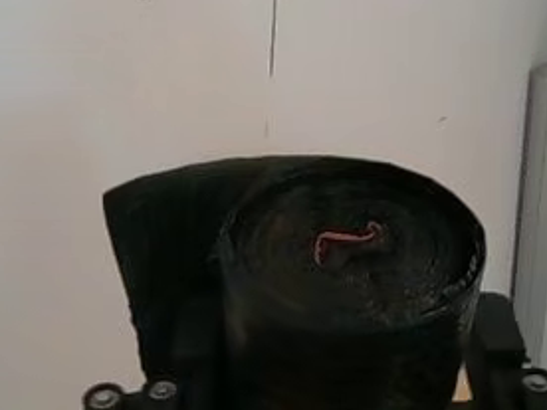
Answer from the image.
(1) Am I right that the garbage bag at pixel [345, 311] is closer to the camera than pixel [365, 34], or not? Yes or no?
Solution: yes
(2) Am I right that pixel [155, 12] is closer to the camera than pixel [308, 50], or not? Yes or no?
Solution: yes
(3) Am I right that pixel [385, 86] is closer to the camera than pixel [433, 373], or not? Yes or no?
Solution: no
